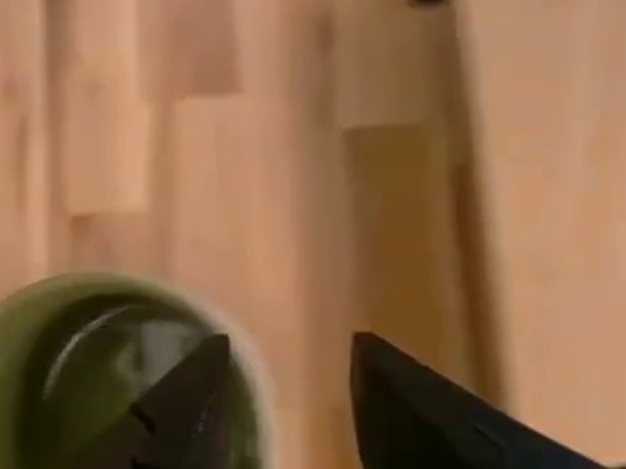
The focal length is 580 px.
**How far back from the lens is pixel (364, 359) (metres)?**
about 0.095 m

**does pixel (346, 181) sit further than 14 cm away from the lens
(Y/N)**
Y

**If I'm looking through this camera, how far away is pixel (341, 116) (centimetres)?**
about 26.0 cm

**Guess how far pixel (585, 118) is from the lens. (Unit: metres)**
about 0.222 m

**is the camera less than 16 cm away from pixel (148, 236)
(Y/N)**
N

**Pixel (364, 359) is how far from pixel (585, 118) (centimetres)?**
about 16.6 cm

